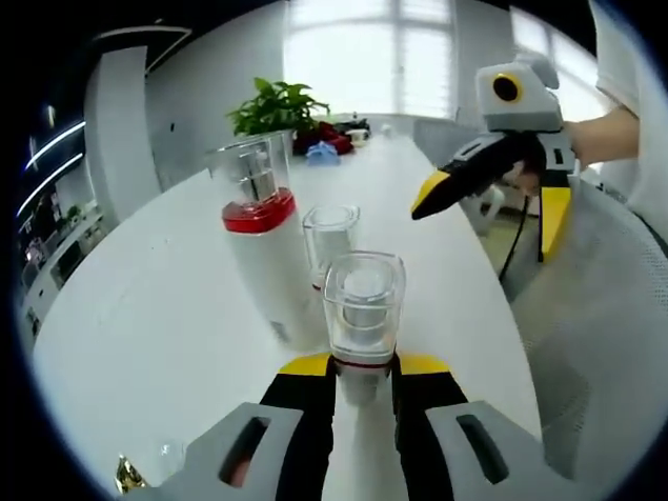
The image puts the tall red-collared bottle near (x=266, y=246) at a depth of 0.115 meters.
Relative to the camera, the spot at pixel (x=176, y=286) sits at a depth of 0.263 meters.
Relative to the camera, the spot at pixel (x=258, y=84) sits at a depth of 0.714 meters.
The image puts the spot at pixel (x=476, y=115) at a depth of 1.569 meters.
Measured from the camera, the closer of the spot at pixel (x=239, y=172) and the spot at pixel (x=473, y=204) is the spot at pixel (x=239, y=172).
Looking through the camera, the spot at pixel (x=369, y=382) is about 0.096 meters away.
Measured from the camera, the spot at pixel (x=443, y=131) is 1.188 meters away.
